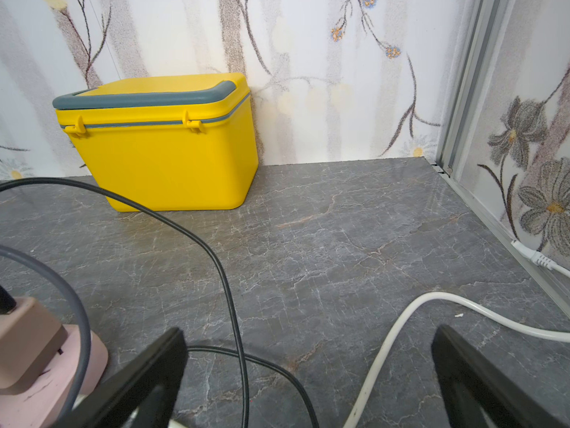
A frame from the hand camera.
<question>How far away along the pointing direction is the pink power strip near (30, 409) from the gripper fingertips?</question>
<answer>approximately 2.1 cm</answer>
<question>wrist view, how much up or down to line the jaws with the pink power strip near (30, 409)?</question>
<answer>down: 9.0 cm</answer>
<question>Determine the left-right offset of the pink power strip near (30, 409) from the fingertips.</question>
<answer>left: 17.3 cm</answer>
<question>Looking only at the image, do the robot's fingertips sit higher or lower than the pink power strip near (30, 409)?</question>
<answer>higher</answer>
